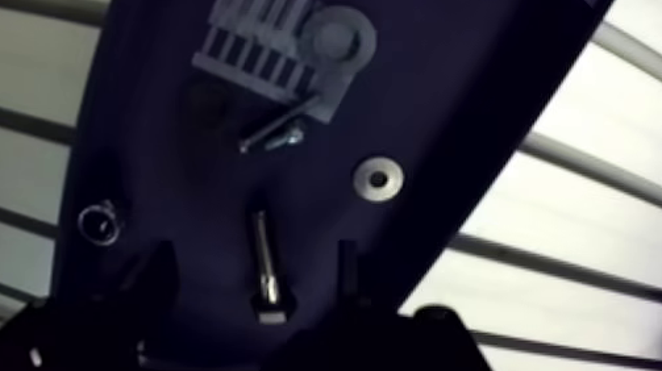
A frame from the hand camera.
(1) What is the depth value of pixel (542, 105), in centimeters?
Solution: Its depth is about 14 cm.
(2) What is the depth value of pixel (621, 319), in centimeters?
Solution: Its depth is about 23 cm.
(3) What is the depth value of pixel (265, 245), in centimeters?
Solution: Its depth is about 18 cm.
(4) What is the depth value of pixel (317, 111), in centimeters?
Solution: Its depth is about 17 cm.
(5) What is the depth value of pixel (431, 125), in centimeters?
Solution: Its depth is about 17 cm.
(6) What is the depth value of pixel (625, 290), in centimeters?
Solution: Its depth is about 22 cm.
